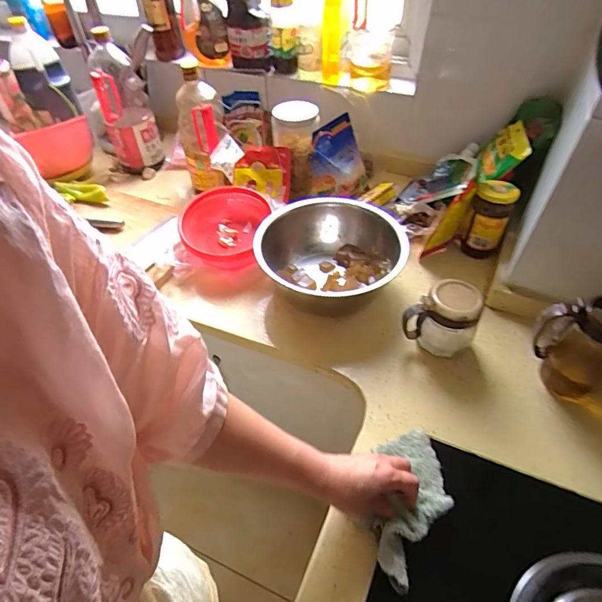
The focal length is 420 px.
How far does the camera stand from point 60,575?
0.645ft

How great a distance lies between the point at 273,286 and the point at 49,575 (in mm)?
578

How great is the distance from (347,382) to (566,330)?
29.2cm

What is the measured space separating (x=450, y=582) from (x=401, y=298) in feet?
1.735

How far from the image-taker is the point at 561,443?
52.8cm

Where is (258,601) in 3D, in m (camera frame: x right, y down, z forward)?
(-0.109, 0.757, 1.005)

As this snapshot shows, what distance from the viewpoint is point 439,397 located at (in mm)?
585

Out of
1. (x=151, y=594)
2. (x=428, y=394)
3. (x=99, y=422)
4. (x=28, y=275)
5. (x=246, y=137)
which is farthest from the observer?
(x=246, y=137)

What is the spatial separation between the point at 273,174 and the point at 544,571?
74.5 cm

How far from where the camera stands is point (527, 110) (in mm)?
793

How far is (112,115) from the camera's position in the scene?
912mm

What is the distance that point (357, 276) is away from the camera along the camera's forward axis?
0.738 m

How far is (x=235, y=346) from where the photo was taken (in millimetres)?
784

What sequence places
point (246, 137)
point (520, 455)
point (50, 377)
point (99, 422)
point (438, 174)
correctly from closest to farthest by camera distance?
1. point (50, 377)
2. point (99, 422)
3. point (520, 455)
4. point (438, 174)
5. point (246, 137)

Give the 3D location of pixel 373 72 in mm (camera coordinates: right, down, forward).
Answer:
(143, -450, 867)

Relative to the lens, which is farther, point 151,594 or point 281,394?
point 281,394

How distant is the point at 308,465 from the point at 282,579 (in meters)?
0.846

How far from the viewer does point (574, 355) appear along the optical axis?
0.558 meters

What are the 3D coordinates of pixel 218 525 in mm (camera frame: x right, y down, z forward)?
(-236, 643, 1153)

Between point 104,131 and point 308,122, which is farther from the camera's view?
point 104,131

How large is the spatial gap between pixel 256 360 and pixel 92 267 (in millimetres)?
560

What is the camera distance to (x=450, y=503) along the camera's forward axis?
1.528 ft

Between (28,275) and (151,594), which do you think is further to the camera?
(151,594)
